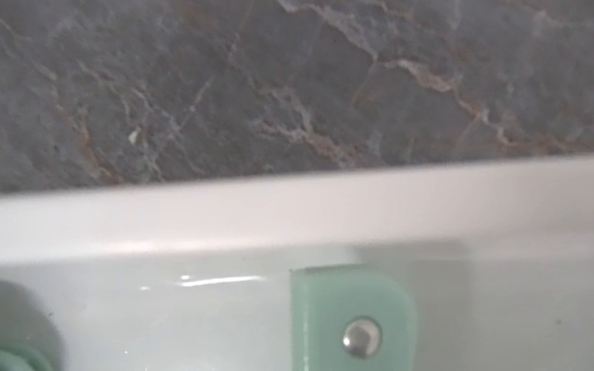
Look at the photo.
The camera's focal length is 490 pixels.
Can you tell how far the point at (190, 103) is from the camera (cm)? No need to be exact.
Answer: From where the picture was taken, the point at (190, 103) is about 11 cm away.
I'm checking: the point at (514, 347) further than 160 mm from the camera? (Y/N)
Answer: N
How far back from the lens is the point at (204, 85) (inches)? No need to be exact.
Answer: Seen from the camera, the point at (204, 85) lies at a depth of 4 in.
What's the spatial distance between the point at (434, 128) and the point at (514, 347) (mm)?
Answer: The distance from the point at (434, 128) to the point at (514, 347) is 48 mm.
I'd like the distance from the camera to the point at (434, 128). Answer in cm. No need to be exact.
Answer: The point at (434, 128) sits 10 cm from the camera.
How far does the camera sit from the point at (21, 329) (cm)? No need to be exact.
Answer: The point at (21, 329) lies at roughly 12 cm from the camera.
